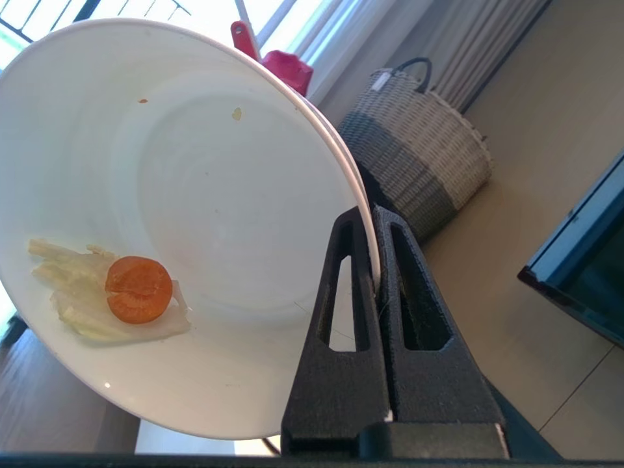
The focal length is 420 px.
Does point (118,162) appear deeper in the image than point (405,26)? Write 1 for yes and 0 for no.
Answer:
0
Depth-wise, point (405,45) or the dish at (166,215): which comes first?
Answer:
dish at (166,215)
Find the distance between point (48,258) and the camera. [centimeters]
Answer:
18.1
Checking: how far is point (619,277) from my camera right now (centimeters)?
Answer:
56.9
